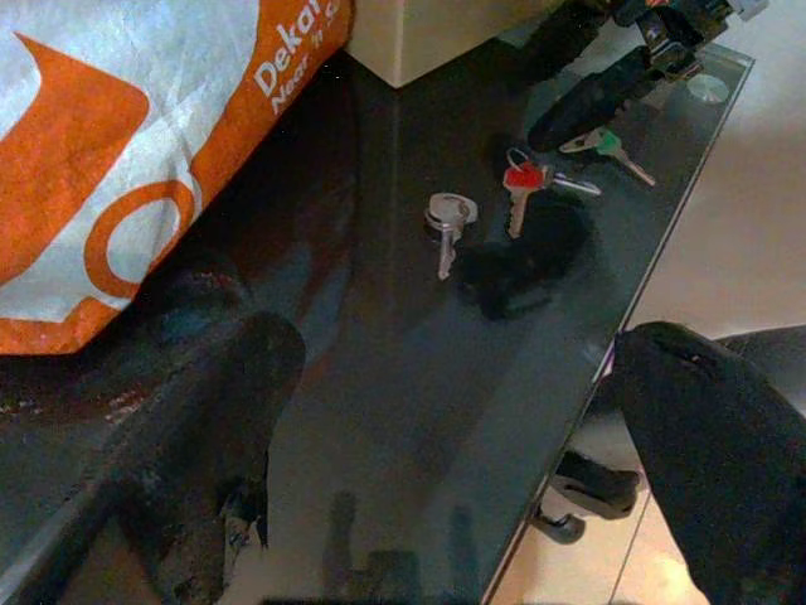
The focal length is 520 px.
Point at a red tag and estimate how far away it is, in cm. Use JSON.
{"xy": [524, 177], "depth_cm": 30.0}
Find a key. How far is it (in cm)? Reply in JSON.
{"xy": [451, 211], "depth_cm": 27.7}
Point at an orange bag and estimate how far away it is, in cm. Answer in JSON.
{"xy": [135, 103], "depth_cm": 19.1}
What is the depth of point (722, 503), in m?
0.072
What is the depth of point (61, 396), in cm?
23.0
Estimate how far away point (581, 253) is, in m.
0.293
